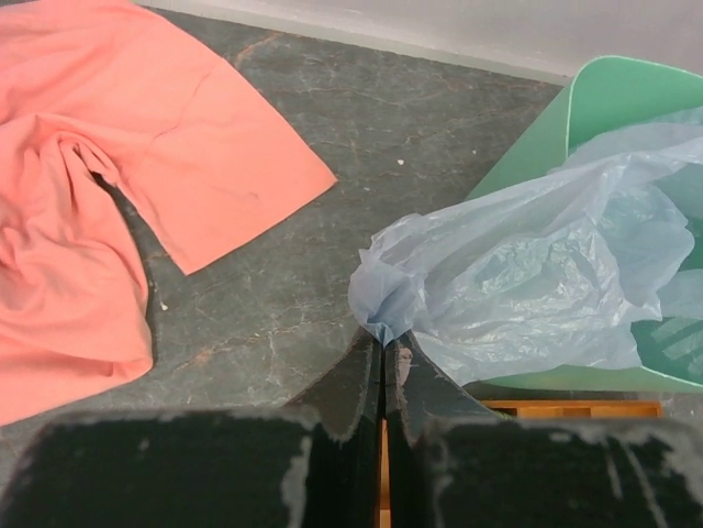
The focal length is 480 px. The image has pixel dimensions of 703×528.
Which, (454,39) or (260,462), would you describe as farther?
(454,39)

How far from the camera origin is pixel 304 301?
467 mm

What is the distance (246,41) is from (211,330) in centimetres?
32.1

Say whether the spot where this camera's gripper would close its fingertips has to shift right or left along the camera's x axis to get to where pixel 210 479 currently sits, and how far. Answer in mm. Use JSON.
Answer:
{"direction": "left", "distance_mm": 20}

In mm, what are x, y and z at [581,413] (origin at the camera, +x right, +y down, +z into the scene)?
(234, 151, 462)

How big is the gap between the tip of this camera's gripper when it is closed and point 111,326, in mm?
322

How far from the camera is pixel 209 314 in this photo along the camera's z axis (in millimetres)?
445

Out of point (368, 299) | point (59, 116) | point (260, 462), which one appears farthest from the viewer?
point (59, 116)

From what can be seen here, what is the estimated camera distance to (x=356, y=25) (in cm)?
57.0

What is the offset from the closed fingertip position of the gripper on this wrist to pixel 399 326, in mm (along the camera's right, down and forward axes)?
(3, -2, -20)

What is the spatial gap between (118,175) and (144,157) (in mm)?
29

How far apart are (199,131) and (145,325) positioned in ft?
0.642

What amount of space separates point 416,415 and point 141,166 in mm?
448

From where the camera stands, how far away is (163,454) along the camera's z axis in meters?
0.032

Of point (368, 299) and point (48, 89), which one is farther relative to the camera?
point (48, 89)

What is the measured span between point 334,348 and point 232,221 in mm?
157

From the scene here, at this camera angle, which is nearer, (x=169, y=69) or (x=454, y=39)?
(x=169, y=69)

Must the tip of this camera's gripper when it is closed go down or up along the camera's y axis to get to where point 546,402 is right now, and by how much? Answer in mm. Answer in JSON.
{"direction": "down", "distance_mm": 116}

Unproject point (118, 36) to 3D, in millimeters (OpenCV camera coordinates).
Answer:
(-230, -225, 488)

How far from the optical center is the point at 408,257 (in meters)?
0.146

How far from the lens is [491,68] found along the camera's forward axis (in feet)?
1.991

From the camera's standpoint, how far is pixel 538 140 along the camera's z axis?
30.3 centimetres

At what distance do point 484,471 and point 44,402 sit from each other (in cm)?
44.4

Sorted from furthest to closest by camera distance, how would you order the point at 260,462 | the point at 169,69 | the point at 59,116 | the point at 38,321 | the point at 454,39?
the point at 454,39
the point at 169,69
the point at 59,116
the point at 38,321
the point at 260,462

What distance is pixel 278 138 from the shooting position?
19.93 inches

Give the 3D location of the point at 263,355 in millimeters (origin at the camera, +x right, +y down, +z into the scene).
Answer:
(-80, 84, 444)

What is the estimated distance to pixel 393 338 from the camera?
0.119 m
